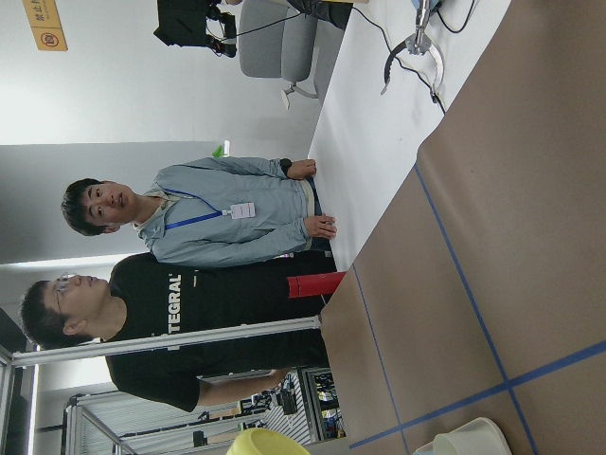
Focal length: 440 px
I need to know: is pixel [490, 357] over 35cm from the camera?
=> Yes
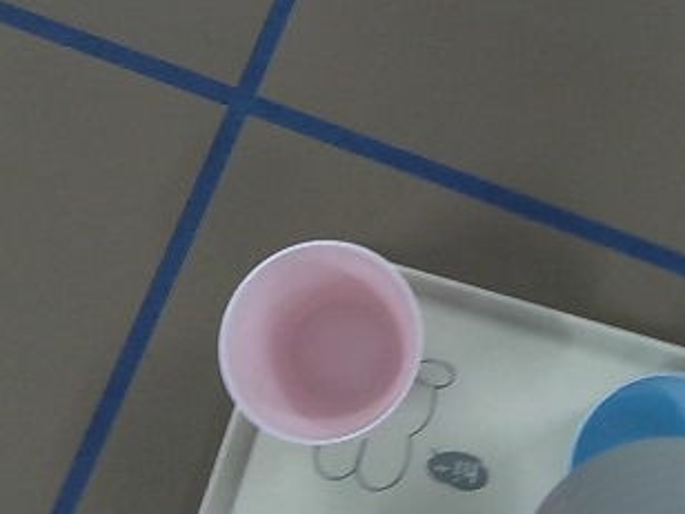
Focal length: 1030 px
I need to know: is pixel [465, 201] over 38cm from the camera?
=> Yes
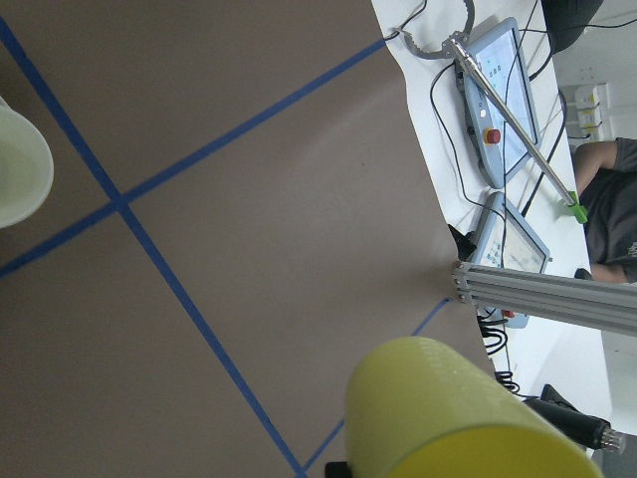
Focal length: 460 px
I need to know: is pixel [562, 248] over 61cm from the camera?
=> Yes
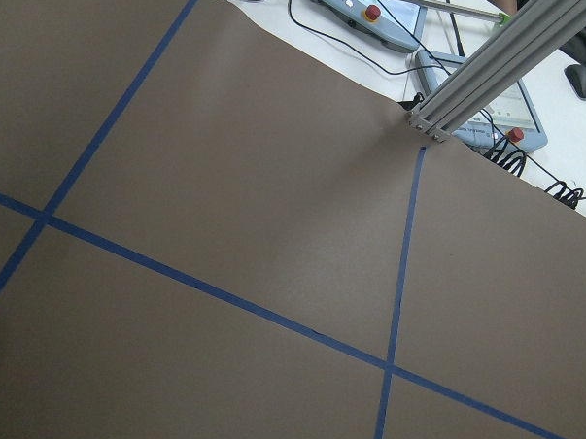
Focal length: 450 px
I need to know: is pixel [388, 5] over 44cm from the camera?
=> Yes
